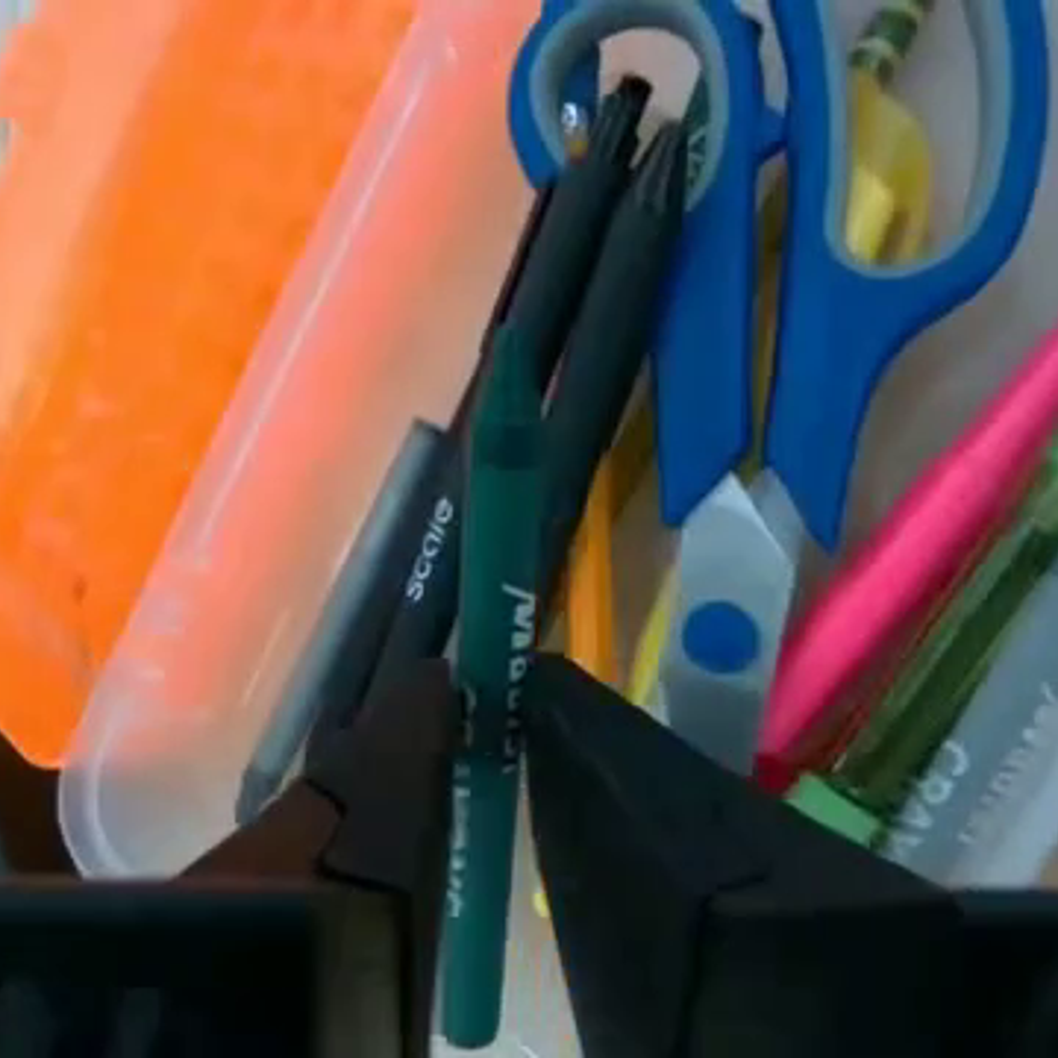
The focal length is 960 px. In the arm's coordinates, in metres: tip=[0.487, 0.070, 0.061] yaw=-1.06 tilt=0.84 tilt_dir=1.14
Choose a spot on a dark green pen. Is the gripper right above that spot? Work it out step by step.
Dark green pen: at (495, 765)
Going straight down, the gripper lands at: (665, 742)
Offset right in the picture: about 0.004 m
Offset up in the picture: about -0.008 m
Picture right, in the arm's axes = (cos(yaw), sin(yaw)) = (cos(-1.06), sin(-1.06)) = (0.489, -0.872)
Picture up, in the arm's axes = (-sin(yaw), cos(yaw)) = (0.872, 0.489)
Move = offset right * picture right + offset up * picture up = 0.004 * (0.489, -0.872) + (-0.008) * (0.872, 0.489) = (-0.005, -0.007) m
New position = tip + move = (0.487, 0.070) + (-0.005, -0.007) = (0.482, 0.063) m
Length of the move = sqrt((-0.005)^2 + (-0.007)^2) = 0.009 m
Lined up (within 0.02 m)? 0.009 < 0.02, so yes
